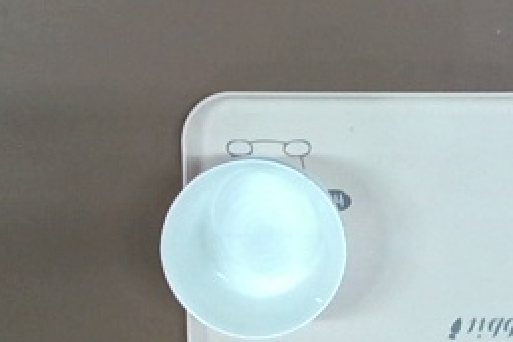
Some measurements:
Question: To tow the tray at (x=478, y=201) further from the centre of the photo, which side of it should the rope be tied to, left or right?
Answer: Right.

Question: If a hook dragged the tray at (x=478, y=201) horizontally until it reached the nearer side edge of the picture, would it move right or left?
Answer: Right.

